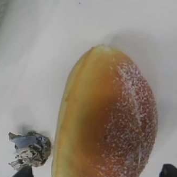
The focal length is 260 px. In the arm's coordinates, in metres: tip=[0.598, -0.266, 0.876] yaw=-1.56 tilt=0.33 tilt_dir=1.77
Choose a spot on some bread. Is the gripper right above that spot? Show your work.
Bread: at (105, 125)
Where the gripper would land: (108, 145)
Offset right in the image ≈ -0.002 m
Offset up in the image ≈ 0.010 m
Image right, in the arm's axes = (cos(yaw), sin(yaw)) = (cos(-1.56), sin(-1.56)) = (0.011, -1.000)
Image up, in the arm's axes = (-sin(yaw), cos(yaw)) = (1.000, 0.011)
Move = offset right × image right + offset up × image up = -0.002 × (0.011, -1.000) + 0.010 × (1.000, 0.011) = (0.010, 0.002) m
New position = tip + move = (0.598, -0.266) + (0.010, 0.002) = (0.608, -0.264) m
Distance to move = √(0.010² + 0.002²) = 0.010 m
Lined up (within 0.02 m)? 0.010 < 0.02, so yes
